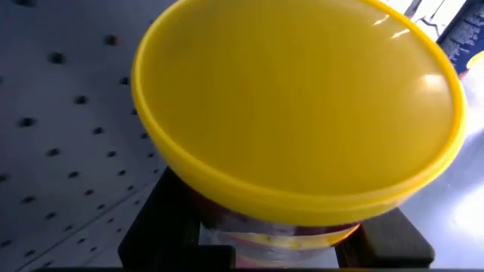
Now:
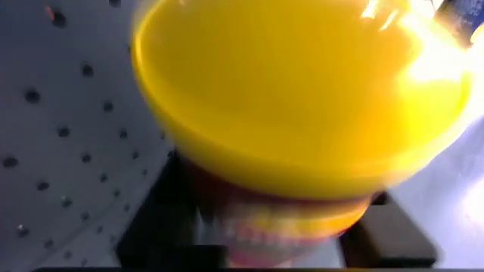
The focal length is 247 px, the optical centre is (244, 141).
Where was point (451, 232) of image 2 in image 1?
[441, 234]
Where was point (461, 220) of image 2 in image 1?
[450, 225]
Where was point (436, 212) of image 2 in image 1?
[428, 217]
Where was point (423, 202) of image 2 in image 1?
[417, 208]
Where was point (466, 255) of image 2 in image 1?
[452, 254]
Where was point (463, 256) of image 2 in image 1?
[450, 255]
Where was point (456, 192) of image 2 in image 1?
[446, 201]
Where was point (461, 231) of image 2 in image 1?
[449, 234]
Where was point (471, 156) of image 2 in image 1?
[461, 171]
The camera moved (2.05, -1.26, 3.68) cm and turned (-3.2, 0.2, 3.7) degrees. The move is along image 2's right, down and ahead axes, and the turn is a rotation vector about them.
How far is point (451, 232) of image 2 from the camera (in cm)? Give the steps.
In image 1: (441, 234)
Lens distortion: small
With the camera's turn undone = (441, 234) rotated by (3.2, -0.2, -3.7) degrees = (441, 206)
Parallax in y = 206 - 232 = -26 px
Pixels from centre = 206 - 141 = 65 px
Depth = (focal length * move down - pixels from centre * move ahead) / parallax = (247 * (-1.26) - 65 * 3.68) / (-26) = (-311.22 - 239.2) / (-26) = -550.42 / (-26) = 21.2 cm
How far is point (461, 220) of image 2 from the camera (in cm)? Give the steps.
In image 1: (450, 225)
Lens distortion: small
With the camera's turn undone = (450, 225) rotated by (3.2, -0.2, -3.7) degrees = (450, 197)
Parallax in y = 197 - 220 = -23 px
Pixels from centre = 197 - 141 = 56 px
Depth = (focal length * move down - pixels from centre * move ahead) / parallax = (247 * (-1.26) - 56 * 3.68) / (-23) = (-311.22 - 206.08) / (-23) = -517.3 / (-23) = 22.5 cm
